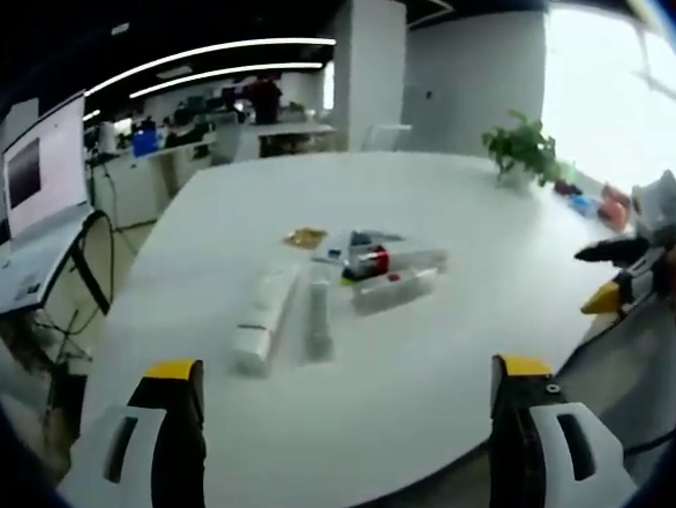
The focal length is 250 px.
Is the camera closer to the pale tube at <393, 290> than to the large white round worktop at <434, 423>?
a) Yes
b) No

b

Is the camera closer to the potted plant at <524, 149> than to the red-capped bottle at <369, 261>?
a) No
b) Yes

a

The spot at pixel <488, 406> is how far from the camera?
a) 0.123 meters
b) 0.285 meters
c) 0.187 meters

c

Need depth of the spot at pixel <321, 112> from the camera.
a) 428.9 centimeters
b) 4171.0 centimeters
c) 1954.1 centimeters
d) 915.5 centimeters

a

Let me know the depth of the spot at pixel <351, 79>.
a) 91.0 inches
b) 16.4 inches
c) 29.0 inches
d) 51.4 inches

a

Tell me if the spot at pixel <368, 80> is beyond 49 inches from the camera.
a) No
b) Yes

b

